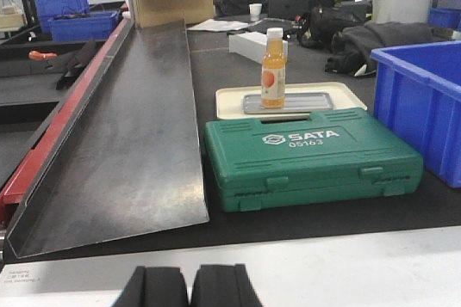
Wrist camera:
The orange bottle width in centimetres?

5.6 centimetres

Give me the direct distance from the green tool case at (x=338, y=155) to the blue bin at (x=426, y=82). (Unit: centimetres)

19.8 centimetres

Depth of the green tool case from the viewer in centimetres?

71.8 centimetres

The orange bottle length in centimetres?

19.7 centimetres

